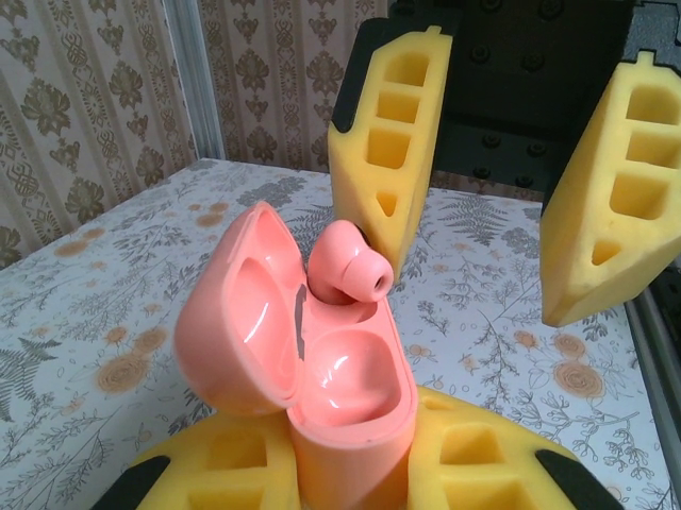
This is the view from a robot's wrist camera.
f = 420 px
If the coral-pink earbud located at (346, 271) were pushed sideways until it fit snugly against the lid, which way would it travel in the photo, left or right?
left
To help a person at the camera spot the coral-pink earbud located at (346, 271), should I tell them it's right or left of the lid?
right
